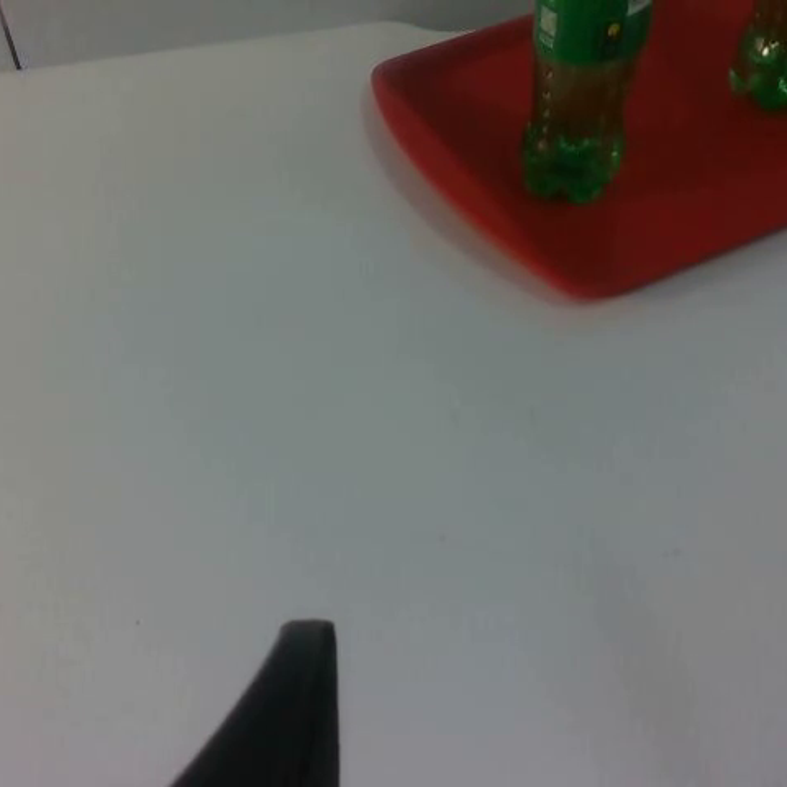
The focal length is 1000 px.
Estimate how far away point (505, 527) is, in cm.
46.9
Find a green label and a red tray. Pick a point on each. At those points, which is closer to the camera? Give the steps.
Green label: at (577, 31), depth ≈ 51.9 cm
Red tray: at (720, 172), depth ≈ 62.4 cm
Depths: 51.9 < 62.4
Answer: green label
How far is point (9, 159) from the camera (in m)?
0.660
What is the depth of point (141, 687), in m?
0.423
